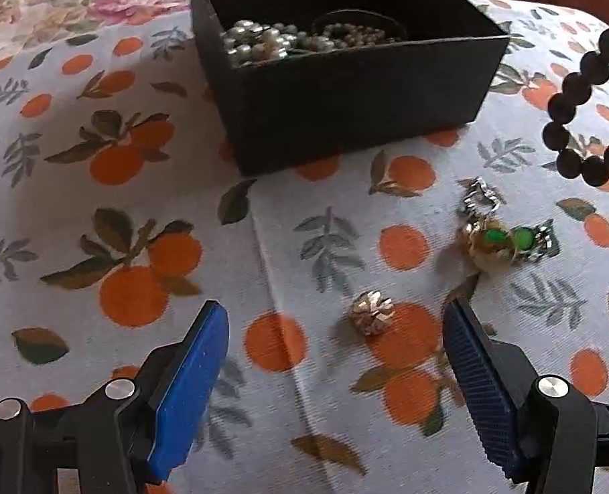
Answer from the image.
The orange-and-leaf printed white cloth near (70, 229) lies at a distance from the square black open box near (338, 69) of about 12.5 cm.
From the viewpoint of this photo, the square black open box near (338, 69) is 13.6 cm away.
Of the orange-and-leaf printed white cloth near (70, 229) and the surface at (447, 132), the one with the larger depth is the surface at (447, 132).
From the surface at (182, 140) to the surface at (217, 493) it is 14.6 cm.
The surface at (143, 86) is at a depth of 20.0 cm.
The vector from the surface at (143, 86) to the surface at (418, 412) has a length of 20.2 cm.
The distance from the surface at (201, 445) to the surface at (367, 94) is 14.0 cm.
